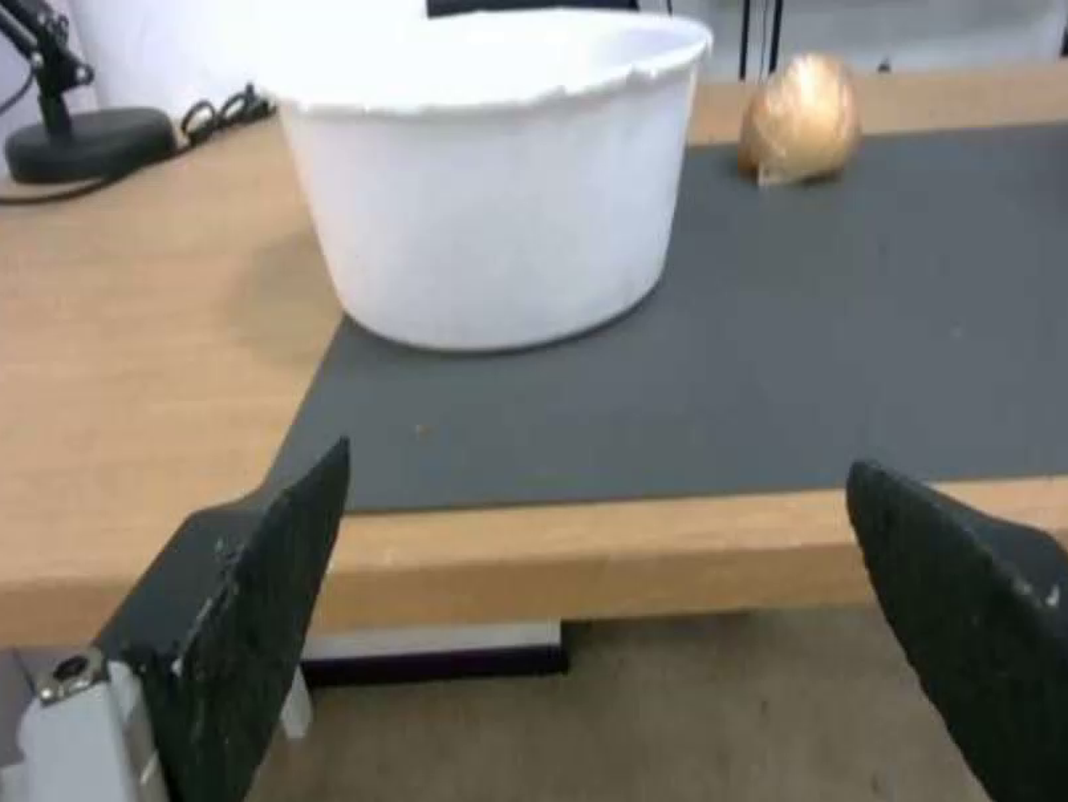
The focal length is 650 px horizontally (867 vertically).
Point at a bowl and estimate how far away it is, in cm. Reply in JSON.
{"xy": [480, 173], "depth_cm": 26.4}
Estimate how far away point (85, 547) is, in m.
0.25
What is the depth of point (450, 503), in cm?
25.4
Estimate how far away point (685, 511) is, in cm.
24.7
